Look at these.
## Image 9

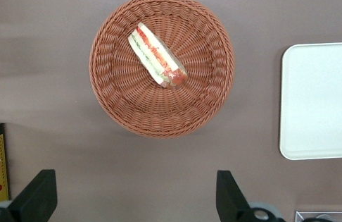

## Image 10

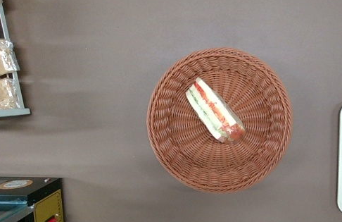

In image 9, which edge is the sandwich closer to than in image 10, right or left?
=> left
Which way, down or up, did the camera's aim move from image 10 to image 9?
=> down
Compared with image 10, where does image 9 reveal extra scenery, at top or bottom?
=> bottom
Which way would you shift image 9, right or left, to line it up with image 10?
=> right
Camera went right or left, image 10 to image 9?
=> right
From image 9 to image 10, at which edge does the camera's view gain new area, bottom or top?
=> top
